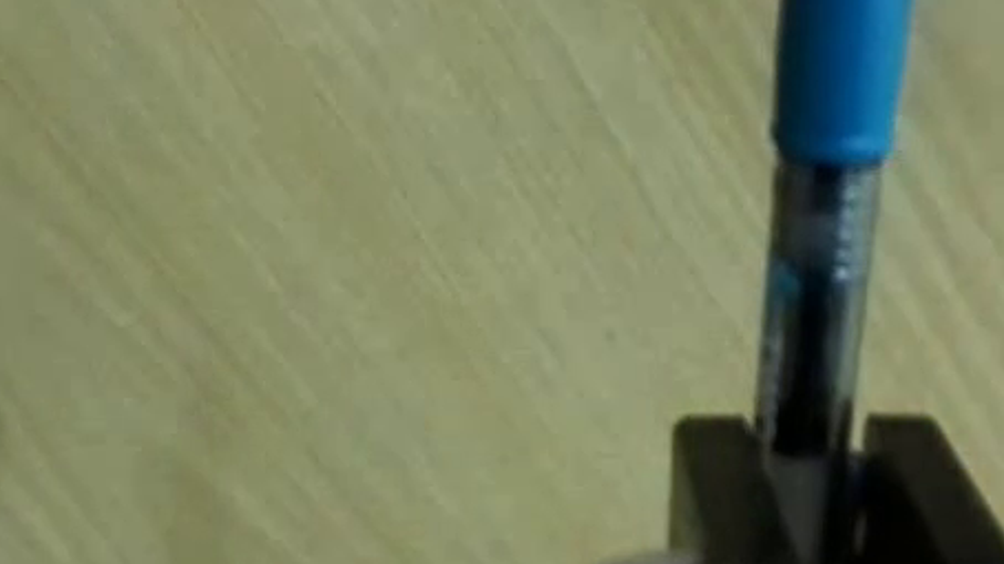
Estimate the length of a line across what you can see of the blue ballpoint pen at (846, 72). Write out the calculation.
Real span ≈ 1.1 cm
Opposite edges: (776, 65), (901, 79)
Span in the image = √((901 - 776)² + (79 - 65)²) = 126 px
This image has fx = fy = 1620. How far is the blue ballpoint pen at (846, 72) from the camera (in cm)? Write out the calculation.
Depth = focal length × real span / span in the image = 1620 × 1.1 / 126 = 14.1 cm
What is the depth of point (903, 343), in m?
0.36
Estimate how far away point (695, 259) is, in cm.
34.8
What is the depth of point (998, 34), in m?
0.32
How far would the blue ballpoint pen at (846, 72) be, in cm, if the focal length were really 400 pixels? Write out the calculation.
Depth = focal length × real span / span in the image = 400 × 1.1 / 126 = 3.5 cm
